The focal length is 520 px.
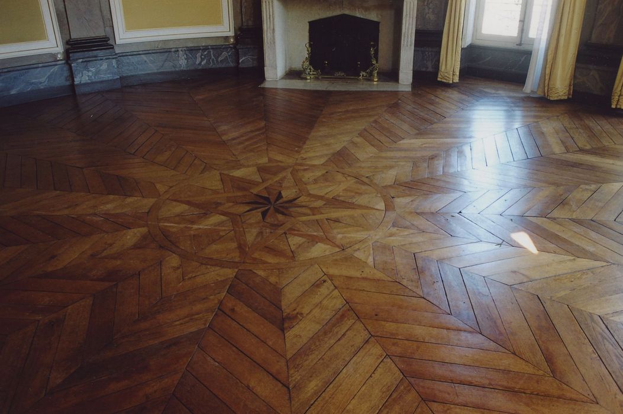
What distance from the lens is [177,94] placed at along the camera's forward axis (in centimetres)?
422

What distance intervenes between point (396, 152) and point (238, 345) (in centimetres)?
177

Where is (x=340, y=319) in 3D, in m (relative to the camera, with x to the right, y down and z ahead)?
(0.09, 0.35, 1.62)

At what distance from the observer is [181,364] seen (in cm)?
145

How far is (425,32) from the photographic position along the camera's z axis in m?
4.62

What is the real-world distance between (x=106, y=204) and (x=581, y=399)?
2026 mm

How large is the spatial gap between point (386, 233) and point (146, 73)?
3.29 meters

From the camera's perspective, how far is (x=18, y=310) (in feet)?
5.48

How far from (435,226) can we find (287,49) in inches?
131

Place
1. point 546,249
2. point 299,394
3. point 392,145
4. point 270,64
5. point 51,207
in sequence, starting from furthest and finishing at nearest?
point 270,64 > point 392,145 > point 51,207 > point 546,249 > point 299,394

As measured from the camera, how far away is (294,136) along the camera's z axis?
325cm

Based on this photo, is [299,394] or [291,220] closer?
[299,394]

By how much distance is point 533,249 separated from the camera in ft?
6.52

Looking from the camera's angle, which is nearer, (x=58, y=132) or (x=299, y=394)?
(x=299, y=394)

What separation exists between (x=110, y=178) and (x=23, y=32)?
2.02 metres

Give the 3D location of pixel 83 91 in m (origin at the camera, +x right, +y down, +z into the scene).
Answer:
(-1.87, -0.94, 4.21)

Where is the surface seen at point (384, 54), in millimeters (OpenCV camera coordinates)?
(693, -1445, 4867)

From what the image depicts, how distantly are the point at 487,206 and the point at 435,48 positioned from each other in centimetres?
270

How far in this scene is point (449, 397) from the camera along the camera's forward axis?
133cm

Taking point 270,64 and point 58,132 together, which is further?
point 270,64

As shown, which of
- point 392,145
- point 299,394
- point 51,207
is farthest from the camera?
point 392,145

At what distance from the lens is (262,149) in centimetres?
302

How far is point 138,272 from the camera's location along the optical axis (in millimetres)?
1869
